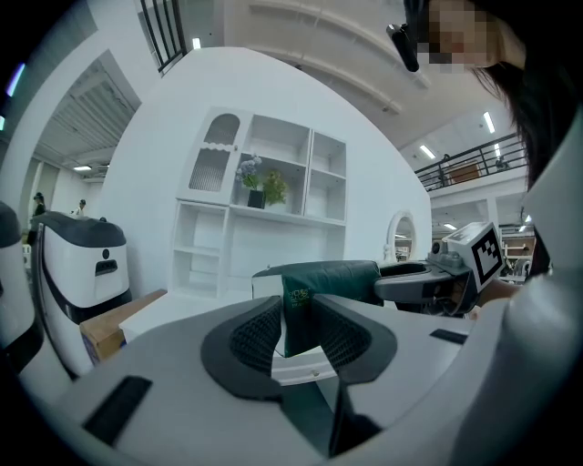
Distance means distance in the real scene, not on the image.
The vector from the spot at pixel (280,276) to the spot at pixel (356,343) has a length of 0.07 meters.
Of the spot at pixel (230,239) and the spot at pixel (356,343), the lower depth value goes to the spot at pixel (356,343).
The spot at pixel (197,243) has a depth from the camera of 0.80 meters.
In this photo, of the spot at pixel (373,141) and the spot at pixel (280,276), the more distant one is the spot at pixel (373,141).
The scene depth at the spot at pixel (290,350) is 0.10 meters.
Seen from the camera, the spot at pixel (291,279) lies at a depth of 0.11 meters.
